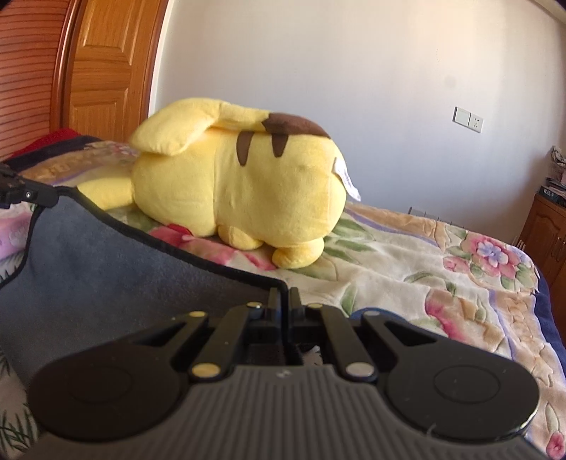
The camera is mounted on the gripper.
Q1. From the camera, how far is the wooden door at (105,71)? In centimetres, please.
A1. ~102.3 cm

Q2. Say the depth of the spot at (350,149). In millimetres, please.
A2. ~1284 mm

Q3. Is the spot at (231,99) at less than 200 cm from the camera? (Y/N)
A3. Y

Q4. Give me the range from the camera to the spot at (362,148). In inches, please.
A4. ~49.7 in

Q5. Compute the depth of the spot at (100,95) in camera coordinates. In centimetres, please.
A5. ~106.9 cm

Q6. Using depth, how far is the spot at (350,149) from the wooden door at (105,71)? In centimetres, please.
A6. ~147.7 cm

